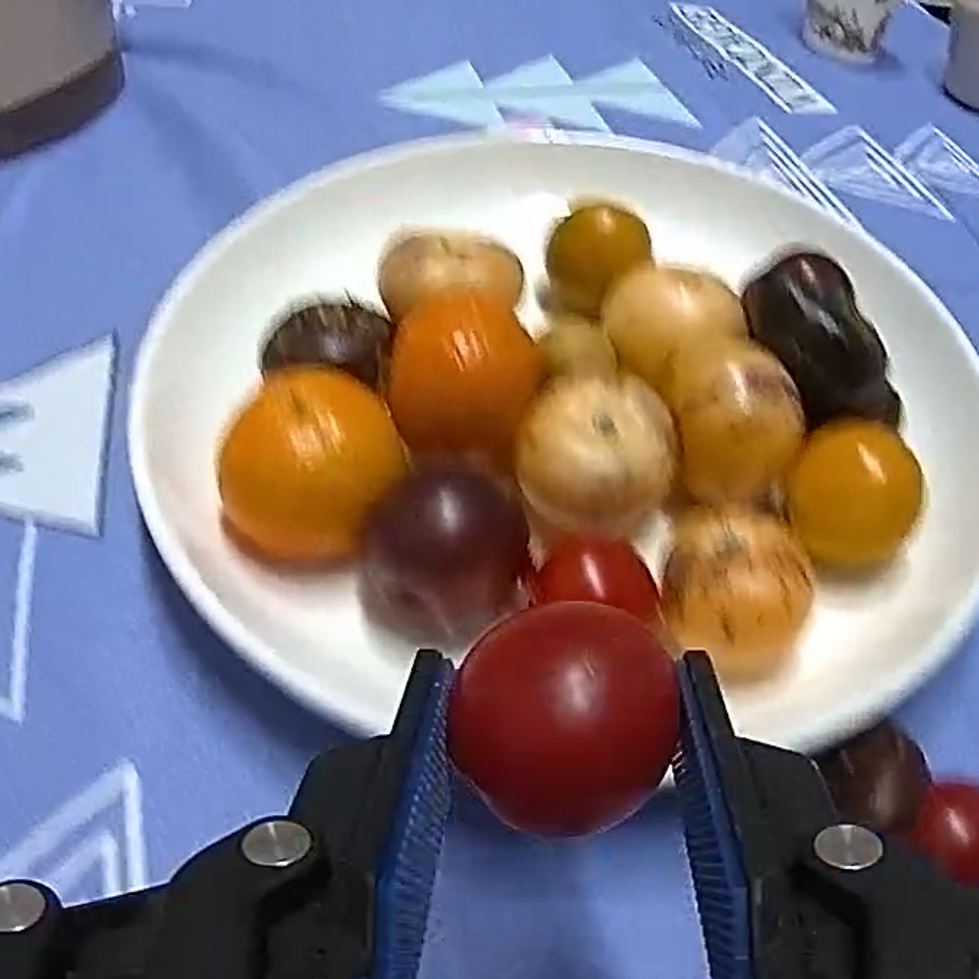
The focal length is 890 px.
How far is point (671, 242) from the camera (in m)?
0.338
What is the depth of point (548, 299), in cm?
31.1
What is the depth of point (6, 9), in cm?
33.9
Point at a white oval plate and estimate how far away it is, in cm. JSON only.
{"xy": [878, 639], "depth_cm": 21.7}
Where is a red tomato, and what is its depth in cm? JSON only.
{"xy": [564, 710], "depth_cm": 10.4}
